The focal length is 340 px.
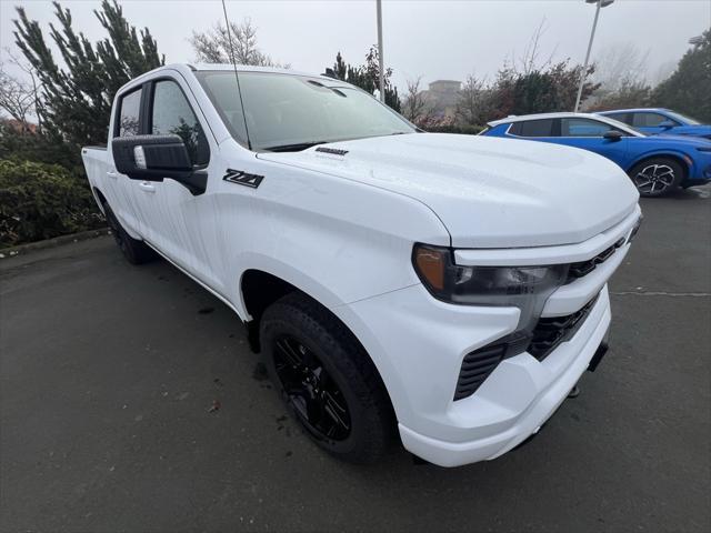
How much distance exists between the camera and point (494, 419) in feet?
3.51

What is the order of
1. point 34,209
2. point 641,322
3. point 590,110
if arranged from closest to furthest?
point 641,322
point 34,209
point 590,110

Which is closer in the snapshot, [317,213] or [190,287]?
[317,213]

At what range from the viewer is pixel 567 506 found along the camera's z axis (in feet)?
4.96

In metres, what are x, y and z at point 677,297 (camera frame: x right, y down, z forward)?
(2.95, 0.28, 3.11)

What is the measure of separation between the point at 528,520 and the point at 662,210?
643 cm

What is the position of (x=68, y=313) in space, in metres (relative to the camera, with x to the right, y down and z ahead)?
(-2.83, 0.46, 3.34)

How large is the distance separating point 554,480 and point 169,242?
9.27 ft

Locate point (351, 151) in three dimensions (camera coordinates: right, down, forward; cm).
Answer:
(-2, -54, 158)

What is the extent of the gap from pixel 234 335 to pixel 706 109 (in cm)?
2708

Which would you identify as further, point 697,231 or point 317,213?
point 697,231

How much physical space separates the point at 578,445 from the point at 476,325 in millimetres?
1356

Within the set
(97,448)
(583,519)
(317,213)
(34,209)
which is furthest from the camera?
(34,209)

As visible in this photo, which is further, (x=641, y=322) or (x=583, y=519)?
(x=641, y=322)

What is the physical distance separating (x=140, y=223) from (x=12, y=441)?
1810 mm

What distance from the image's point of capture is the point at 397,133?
2275mm

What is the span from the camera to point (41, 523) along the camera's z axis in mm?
1538

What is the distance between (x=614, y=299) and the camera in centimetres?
312

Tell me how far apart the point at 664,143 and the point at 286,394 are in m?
7.66

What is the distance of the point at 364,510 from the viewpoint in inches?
60.7

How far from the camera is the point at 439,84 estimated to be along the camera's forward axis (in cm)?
3897

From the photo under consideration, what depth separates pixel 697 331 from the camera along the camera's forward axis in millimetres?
2627

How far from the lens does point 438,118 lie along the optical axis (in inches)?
721
